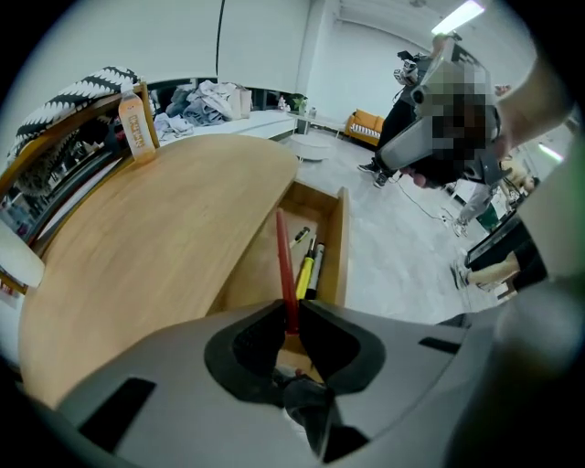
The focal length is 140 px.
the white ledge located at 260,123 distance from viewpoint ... 119 centimeters
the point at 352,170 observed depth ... 152 centimeters
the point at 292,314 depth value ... 10 centimeters
